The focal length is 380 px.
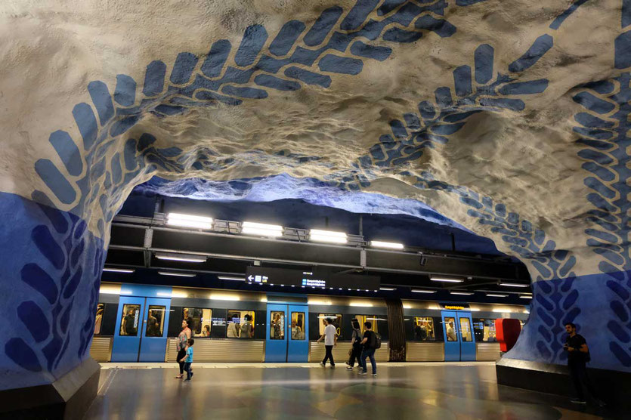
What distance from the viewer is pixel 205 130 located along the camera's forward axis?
4.79m

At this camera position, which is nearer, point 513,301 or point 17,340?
point 17,340

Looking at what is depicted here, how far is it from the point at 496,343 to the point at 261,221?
11189mm

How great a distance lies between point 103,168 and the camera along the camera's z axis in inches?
166

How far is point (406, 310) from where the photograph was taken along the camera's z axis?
46.6 ft

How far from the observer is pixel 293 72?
379 cm

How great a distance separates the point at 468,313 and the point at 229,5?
49.4 ft

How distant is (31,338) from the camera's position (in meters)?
3.09

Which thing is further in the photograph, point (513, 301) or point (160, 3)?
point (513, 301)

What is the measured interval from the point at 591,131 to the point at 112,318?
11642mm

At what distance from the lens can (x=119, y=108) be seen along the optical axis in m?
3.63

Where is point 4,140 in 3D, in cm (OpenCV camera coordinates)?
(-245, -55, 301)

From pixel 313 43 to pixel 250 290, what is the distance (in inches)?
428

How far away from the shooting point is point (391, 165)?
19.9 feet

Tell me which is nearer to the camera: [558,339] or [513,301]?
[558,339]

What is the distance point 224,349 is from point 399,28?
35.3 feet

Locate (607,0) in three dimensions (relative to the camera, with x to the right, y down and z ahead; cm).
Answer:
(226, -162, 295)

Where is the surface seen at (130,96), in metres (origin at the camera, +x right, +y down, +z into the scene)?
(-1.73, -1.06, 3.56)

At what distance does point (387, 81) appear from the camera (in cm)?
399

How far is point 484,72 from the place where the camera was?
3764mm

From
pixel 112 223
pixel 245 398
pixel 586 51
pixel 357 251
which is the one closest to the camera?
pixel 586 51

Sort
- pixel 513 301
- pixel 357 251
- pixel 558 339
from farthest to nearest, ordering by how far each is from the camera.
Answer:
pixel 513 301 → pixel 357 251 → pixel 558 339

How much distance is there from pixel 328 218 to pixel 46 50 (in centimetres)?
873
